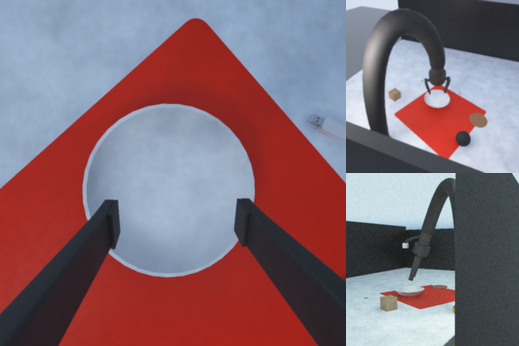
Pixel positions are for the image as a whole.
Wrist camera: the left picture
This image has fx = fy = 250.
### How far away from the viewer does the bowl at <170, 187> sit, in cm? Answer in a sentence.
From the lens, the bowl at <170, 187> is about 23.4 cm away.

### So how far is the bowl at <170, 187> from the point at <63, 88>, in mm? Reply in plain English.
Straight-line distance, the bowl at <170, 187> to the point at <63, 88>: 135 mm.

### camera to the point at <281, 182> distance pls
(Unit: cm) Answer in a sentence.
The camera is separated from the point at <281, 182> by 25.3 cm.

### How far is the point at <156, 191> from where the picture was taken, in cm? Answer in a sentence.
The point at <156, 191> is at a depth of 23.3 cm.

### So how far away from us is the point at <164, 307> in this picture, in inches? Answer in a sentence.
The z-distance from the camera to the point at <164, 307> is 9.3 in.

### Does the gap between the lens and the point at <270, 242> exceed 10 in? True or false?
False

